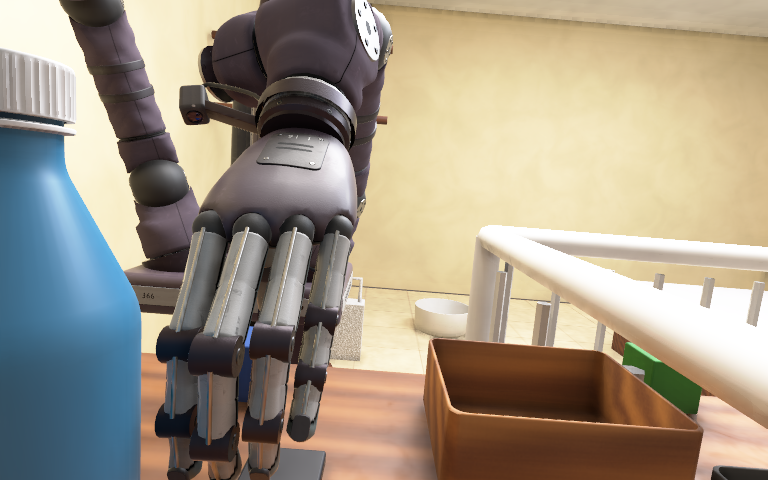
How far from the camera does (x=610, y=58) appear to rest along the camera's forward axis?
4.057 m

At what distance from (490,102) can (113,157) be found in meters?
3.477

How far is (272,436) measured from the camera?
166mm

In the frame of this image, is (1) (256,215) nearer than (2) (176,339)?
No

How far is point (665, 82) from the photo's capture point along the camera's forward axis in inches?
160.83

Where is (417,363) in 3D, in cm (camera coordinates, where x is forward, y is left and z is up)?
(255.4, -20.0, -73.7)

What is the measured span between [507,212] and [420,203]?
869mm

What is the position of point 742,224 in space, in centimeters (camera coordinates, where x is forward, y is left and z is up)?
(426.1, -357.1, 15.4)

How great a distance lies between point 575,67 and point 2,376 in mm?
4708

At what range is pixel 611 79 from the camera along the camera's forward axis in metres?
4.082

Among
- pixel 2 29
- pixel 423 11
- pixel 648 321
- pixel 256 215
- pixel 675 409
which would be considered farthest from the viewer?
pixel 423 11

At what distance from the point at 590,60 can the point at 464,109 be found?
1267 millimetres

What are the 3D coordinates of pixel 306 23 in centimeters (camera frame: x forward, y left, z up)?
(28.4, 5.2, 14.4)

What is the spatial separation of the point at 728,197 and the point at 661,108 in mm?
1125

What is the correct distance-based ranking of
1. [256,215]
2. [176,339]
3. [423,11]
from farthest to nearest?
1. [423,11]
2. [256,215]
3. [176,339]

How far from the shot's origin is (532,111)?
162.22 inches

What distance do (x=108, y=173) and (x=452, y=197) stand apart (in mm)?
3256

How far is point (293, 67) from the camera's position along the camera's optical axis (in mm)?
271

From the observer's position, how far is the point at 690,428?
27.3cm

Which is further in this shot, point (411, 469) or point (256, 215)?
point (411, 469)

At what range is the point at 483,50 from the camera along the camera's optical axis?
4.048 metres

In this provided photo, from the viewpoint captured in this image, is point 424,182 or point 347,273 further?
point 424,182

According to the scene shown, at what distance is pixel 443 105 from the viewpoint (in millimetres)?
4114
